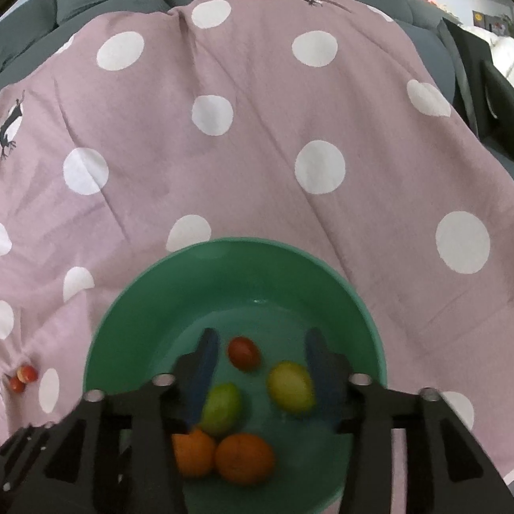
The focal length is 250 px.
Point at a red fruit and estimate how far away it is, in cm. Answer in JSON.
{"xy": [243, 352], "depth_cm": 18.9}
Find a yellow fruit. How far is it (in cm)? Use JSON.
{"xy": [290, 386], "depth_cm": 15.7}
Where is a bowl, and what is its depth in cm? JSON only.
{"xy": [138, 299], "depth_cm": 18.5}
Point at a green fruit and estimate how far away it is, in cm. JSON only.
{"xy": [222, 409], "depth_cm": 15.8}
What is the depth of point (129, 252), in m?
0.323
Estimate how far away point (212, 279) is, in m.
0.212
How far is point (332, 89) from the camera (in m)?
0.245
